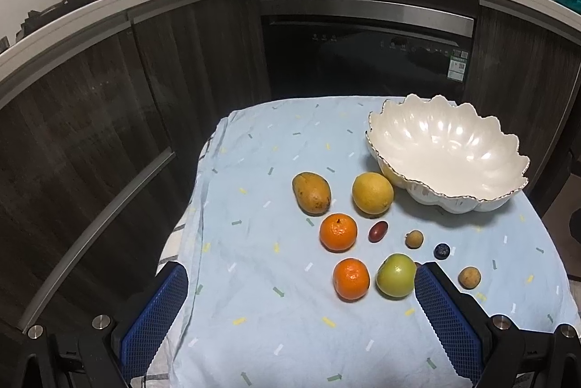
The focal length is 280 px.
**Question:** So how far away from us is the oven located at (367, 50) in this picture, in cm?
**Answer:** Around 65.5cm.

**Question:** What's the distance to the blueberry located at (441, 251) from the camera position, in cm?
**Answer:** Close to 31.1cm.

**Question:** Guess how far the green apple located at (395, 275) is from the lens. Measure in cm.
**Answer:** Looks like 26.6cm.

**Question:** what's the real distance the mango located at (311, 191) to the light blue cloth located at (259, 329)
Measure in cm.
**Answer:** Roughly 18.9cm in a straight line.

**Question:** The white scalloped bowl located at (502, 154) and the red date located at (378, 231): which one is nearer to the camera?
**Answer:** Should be the red date.

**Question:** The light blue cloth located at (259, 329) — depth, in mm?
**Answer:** 268mm or so.

